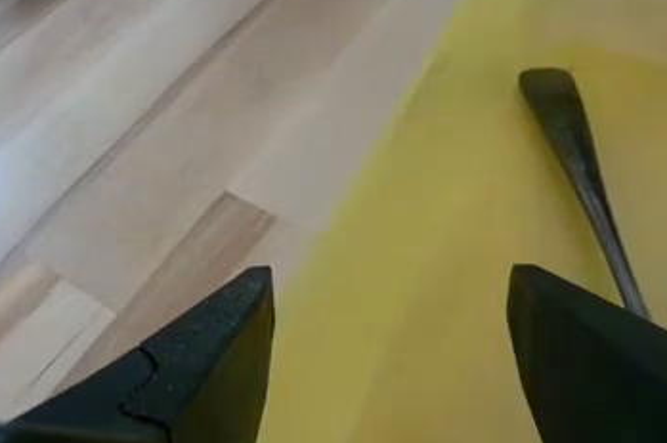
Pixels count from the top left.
- Determine whether the black spoon at (549,88) is positioned to the right of the gripper in the frame.
A) Yes
B) No
- A
- What distance is the black spoon at (549,88) from the camera at?
A) 8.8 inches
B) 87.8 inches
C) 40.8 inches
D) 18.9 inches
- A
- How much higher or lower than the tool line is the black spoon at (549,88), as seen by the wrist camera in inches?
- 0.4 inches up
